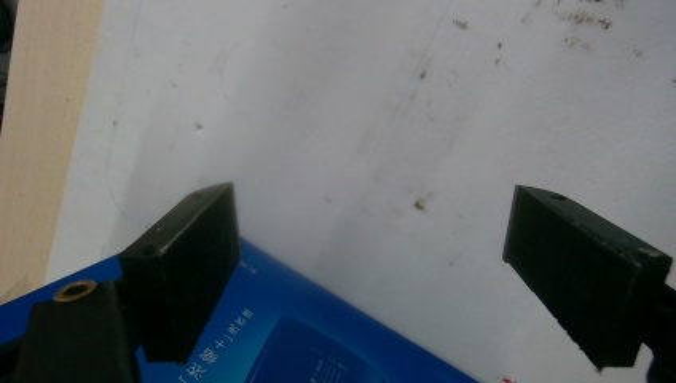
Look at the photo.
Query: From this vantage point, how far off is the box at x=319, y=342? No need to be exact.
Result: Approximately 189 millimetres
Query: Am I right that the point at x=337, y=86 is closer to the camera than the point at x=209, y=163, or not? Reply YES or NO.
Result: YES
Query: How far apart are the point at x=198, y=34 and the point at x=209, y=163 in real space, point to point? No need to be exact.
Result: Approximately 83 millimetres
Query: What depth would a depth sensor at the camera report for the point at x=361, y=78? No need to be exact.
Result: Approximately 203 millimetres
Query: what depth is the point at x=373, y=96 at
No need to be exact.
Result: Approximately 204 millimetres
Query: Judging from the image, how far is the point at x=498, y=227 from the box at x=319, y=342? No need to be exact.
Result: Approximately 122 millimetres
Query: depth of the point at x=498, y=227
No need to be exact.
Result: Approximately 204 millimetres
